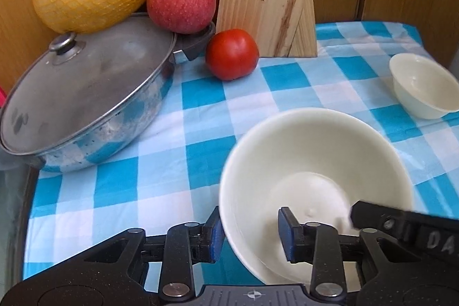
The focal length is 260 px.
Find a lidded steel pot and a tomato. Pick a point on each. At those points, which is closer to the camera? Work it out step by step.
Lidded steel pot: at (84, 92), depth ≈ 20.5 cm
Tomato: at (232, 54), depth ≈ 29.9 cm
Compare the depths: 20.5 < 29.9
Answer: lidded steel pot
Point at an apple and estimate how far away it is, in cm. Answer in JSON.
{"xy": [182, 0], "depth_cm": 23.0}
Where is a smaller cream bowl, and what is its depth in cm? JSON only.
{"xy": [427, 90], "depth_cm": 30.6}
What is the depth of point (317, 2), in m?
0.390
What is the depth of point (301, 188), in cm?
17.2
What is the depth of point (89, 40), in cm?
24.2
